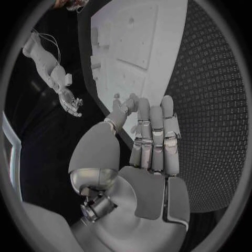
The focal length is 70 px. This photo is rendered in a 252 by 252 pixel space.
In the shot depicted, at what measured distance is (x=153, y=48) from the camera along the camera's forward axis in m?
0.101

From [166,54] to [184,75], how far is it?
0.142 ft

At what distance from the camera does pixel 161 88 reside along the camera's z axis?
0.435 ft

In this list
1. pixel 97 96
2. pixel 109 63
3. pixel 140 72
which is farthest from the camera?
pixel 97 96

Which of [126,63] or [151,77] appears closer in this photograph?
[151,77]

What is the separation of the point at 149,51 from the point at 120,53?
88mm

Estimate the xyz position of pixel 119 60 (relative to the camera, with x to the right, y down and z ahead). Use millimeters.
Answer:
(-20, -152, 176)

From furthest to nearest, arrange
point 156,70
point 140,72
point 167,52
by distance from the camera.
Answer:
1. point 140,72
2. point 156,70
3. point 167,52

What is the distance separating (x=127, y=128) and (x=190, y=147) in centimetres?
23.6

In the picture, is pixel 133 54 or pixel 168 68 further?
pixel 133 54

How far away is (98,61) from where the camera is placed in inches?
9.60

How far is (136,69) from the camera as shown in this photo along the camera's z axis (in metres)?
0.151

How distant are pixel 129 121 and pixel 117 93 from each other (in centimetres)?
9.4

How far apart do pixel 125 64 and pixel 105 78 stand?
13.1 cm

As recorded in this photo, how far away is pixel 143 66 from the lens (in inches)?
5.14

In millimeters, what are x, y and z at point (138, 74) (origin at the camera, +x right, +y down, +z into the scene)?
(26, -96, 151)

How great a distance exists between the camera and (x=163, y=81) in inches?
4.78

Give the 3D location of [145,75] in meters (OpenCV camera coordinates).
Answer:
(0.041, -0.091, 0.145)

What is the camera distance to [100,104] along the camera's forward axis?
0.473 metres

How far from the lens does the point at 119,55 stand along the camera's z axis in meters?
0.161

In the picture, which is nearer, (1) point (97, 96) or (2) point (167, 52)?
(2) point (167, 52)

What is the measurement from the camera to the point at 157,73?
0.123 meters

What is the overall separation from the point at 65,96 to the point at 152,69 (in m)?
0.382
